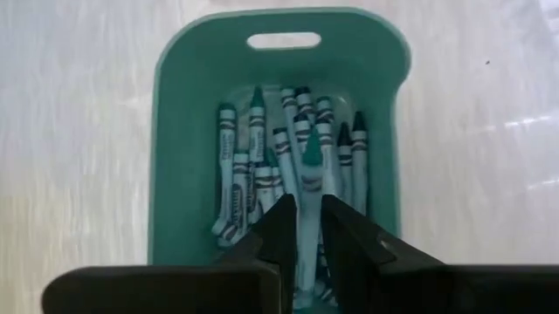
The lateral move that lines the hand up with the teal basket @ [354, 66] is 2.5 centimeters right.
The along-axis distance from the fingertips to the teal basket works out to 5.1 centimeters.
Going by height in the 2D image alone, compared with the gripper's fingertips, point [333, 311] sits lower.
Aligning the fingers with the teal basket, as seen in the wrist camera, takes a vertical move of 5.1 centimeters up.
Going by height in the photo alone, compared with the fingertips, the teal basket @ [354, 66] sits higher.
